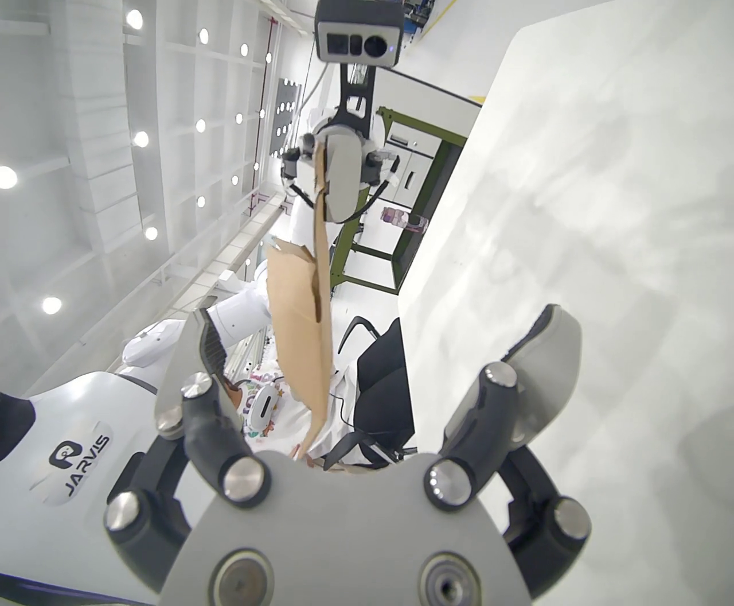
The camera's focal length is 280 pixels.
When you look at this photo, can you tell me which of the two, pixel (104, 36) or pixel (90, 292), is positioned farther away from the camera that took it? Answer: pixel (90, 292)
When you look at this photo, can you tell me which of the two, pixel (638, 489) or pixel (593, 146), is positioned farther away from the camera that took it? Answer: pixel (593, 146)
When you look at this photo, can you tell me which of the two, pixel (235, 14) or pixel (120, 269), is positioned farther away from the camera that took it? Answer: pixel (235, 14)
Is pixel (582, 467) at less than 0.43 meters from the camera? Reply YES or NO. Answer: YES
